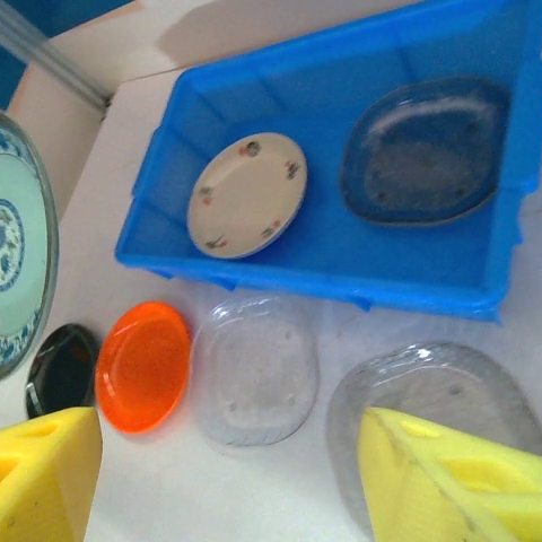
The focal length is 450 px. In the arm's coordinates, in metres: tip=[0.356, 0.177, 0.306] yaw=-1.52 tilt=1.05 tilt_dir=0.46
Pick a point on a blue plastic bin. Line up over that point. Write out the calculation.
Blue plastic bin: at (305, 87)
Where the gripper would land: (464, 468)
Gap right in the picture ≈ -0.069 m
Gap up in the picture ≈ 0.366 m
Picture right, in the arm's axes = (cos(yaw), sin(yaw)) = (cos(-1.52), sin(-1.52)) = (0.051, -0.999)
Picture up, in the arm's axes = (-sin(yaw), cos(yaw)) = (0.999, 0.051)
Move = gap right × picture right + gap up × picture up = -0.069 × (0.051, -0.999) + 0.366 × (0.999, 0.051) = (0.362, 0.088) m
New position = tip + move = (0.356, 0.177) + (0.362, 0.088) = (0.718, 0.265) m
Distance to move = √(0.362² + 0.088²) = 0.373 m
Lined up already (within 0.02 m)? 0.373 ≥ 0.02, so no
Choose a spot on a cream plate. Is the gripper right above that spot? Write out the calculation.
Cream plate: at (246, 197)
Where the gripper would land: (464, 468)
Gap right in the picture ≈ -0.163 m
Gap up in the picture ≈ 0.282 m
Picture right, in the arm's axes = (cos(yaw), sin(yaw)) = (cos(-1.52), sin(-1.52)) = (0.051, -0.999)
Picture up, in the arm's axes = (-sin(yaw), cos(yaw)) = (0.999, 0.051)
Move = gap right × picture right + gap up × picture up = -0.163 × (0.051, -0.999) + 0.282 × (0.999, 0.051) = (0.273, 0.177) m
New position = tip + move = (0.356, 0.177) + (0.273, 0.177) = (0.629, 0.354) m
Distance to move = √(0.273² + 0.177²) = 0.325 m
Lined up (within 0.02 m)? 0.325 ≥ 0.02, so no
